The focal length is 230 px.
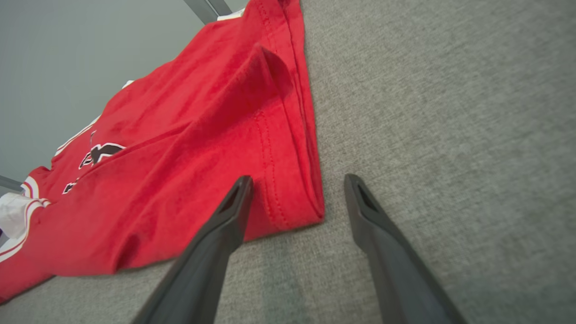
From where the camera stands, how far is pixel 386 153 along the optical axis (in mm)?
92

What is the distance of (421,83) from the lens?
97mm

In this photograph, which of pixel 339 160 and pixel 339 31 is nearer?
pixel 339 160

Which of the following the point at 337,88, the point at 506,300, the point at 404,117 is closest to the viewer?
the point at 506,300

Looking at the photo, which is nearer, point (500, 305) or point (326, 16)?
point (500, 305)

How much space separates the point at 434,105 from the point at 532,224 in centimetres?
5.1

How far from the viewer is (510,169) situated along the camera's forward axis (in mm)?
71

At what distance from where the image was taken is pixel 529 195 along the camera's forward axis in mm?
66

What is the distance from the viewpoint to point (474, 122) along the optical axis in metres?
0.081

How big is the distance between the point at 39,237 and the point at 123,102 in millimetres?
145

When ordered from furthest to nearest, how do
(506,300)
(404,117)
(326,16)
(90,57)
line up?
(90,57) > (326,16) > (404,117) > (506,300)

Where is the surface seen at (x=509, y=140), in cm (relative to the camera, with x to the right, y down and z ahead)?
(7.4, -0.7, 7.4)

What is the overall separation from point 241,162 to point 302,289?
6.5 cm

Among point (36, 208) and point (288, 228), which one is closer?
point (288, 228)

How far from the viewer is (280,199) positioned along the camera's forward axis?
3.83 inches

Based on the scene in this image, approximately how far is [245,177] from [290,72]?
0.227 ft

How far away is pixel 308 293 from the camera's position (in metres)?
0.084

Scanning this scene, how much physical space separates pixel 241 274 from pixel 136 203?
8.2cm

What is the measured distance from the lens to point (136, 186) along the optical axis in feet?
0.497

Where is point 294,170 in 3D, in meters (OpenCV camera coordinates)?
(0.003, 0.004, 0.100)

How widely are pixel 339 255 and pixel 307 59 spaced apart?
0.366ft

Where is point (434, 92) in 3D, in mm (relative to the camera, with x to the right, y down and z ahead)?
(60, -28, 93)

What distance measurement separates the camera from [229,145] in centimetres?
12.7
